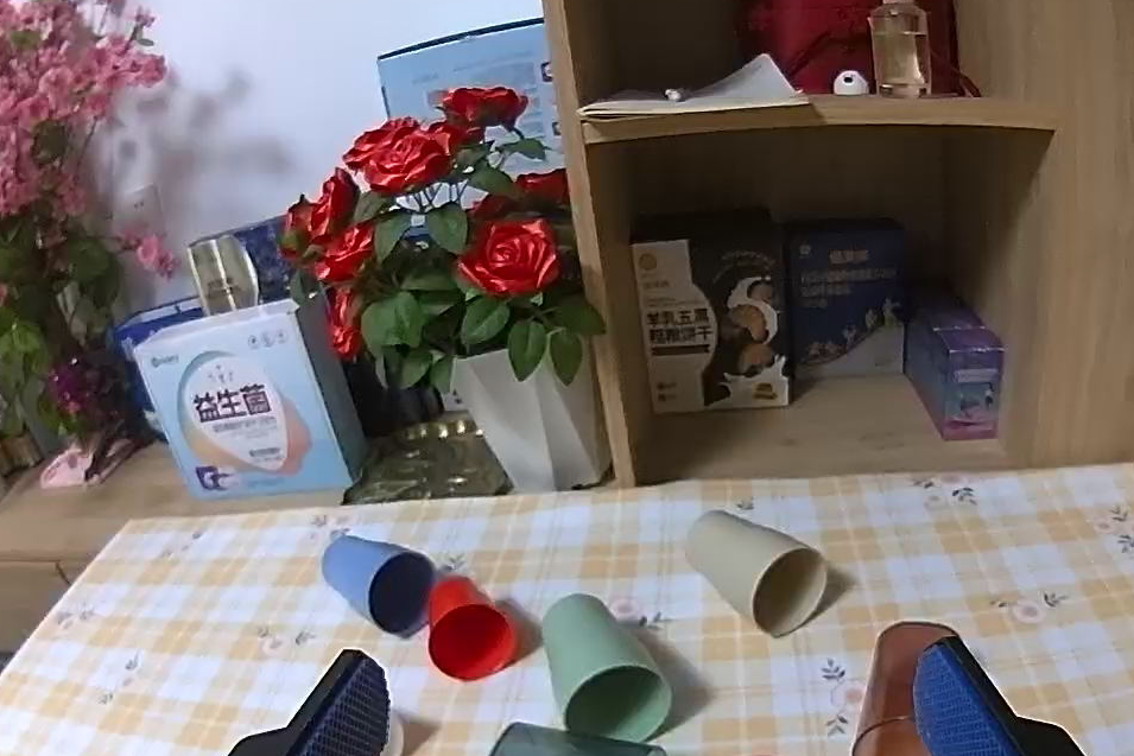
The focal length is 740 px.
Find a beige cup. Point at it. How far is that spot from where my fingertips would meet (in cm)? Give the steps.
Where the fingertips would meet: pixel (650, 670), depth ~ 12.9 cm
Beige cup: pixel (759, 571), depth ~ 50.2 cm
Forward = object depth - fingertip depth = 50.2 - 12.9 = 37.3 cm
Right of the fingertips ~ 7.8 cm
Down from the fingertips ~ 3.5 cm
Total distance = sqrt(forward**2 + right**2 + down**2) = sqrt(37.3**2 + 7.8**2 + 3.5**2) = 38.3 cm
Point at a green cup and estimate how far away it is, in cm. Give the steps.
Position in the image: (604, 666)
Edge pixels: (551, 682), (652, 656)
Span in the image = sqrt((652 - 551)**2 + (682 - 656)**2) = 104 px
Physical span ~ 6.6 cm
Distance from the camera = focal length * physical span / span in the image = 740 * 6.6 / 104 = 47.0 cm
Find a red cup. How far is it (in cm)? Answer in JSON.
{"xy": [468, 627], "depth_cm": 53.3}
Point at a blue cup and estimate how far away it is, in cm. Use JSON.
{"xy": [379, 577], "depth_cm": 56.6}
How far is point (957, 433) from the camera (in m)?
0.779
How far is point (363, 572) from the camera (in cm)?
55.3
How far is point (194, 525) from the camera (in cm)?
77.5
